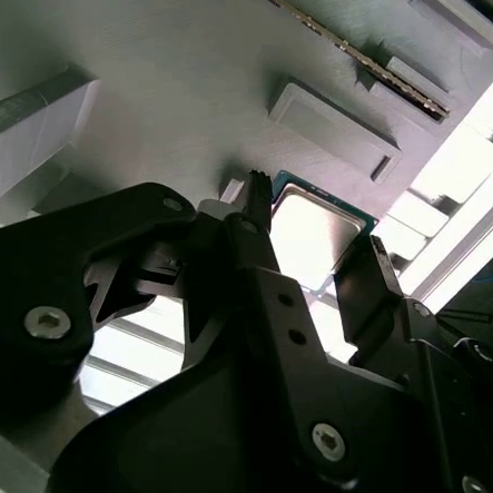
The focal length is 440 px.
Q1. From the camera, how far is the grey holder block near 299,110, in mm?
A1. Around 178 millimeters

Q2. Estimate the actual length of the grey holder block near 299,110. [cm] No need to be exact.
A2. Around 6 centimeters

